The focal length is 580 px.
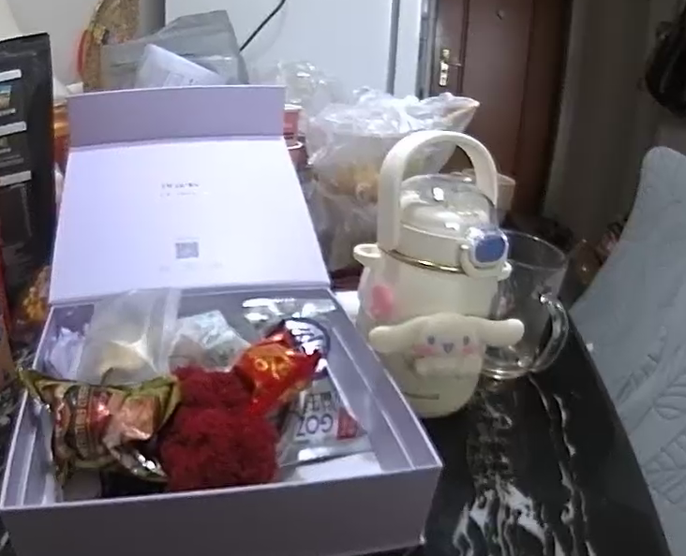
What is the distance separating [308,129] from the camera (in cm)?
60.2

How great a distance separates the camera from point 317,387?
35.9cm

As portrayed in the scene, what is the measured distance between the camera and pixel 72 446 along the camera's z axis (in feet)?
0.918

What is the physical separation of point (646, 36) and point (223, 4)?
96.56 inches

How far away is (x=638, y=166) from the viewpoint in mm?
2588

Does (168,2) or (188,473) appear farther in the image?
(168,2)

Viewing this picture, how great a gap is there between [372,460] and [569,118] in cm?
379.4

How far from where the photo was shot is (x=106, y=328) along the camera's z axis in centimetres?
35.3

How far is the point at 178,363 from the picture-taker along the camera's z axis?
37.3 cm

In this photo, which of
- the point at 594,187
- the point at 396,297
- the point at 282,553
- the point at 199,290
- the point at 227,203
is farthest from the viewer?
the point at 594,187

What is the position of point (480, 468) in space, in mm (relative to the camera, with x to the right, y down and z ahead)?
(95, 124, 368)

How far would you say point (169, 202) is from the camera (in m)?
0.501

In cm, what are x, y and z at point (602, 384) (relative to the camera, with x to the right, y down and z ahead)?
(24.4, 8.6, 49.6)

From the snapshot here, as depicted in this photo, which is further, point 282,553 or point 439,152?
point 439,152

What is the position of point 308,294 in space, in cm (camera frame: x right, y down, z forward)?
(-2.7, 1.3, 46.7)

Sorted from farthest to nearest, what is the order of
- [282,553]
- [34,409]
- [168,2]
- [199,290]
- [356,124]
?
[168,2] > [356,124] > [199,290] > [34,409] > [282,553]

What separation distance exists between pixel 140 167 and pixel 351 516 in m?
0.400

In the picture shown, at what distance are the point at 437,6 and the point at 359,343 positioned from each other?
12.422 ft

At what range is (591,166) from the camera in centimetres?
324.7

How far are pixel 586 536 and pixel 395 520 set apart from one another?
5.34 inches

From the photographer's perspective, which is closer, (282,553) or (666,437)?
(282,553)

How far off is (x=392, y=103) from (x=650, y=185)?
1.934ft

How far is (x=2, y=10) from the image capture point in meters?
0.656
